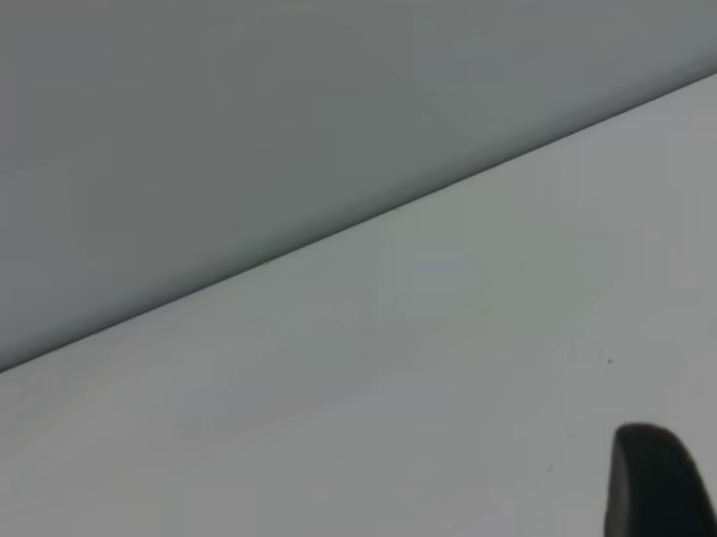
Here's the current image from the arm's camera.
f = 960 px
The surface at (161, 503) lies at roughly 0.456 metres from the camera.
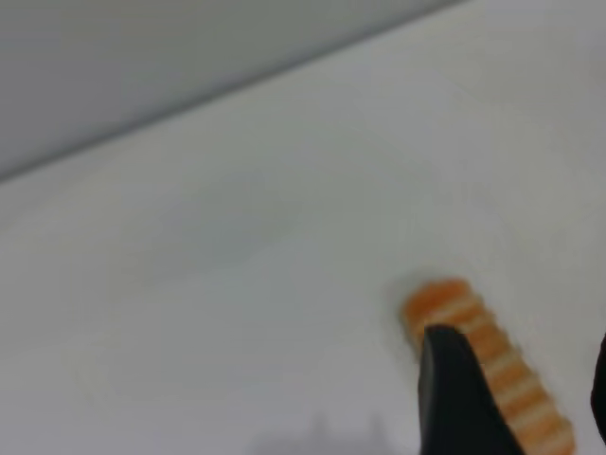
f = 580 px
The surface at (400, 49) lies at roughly 0.556 metres from the camera.
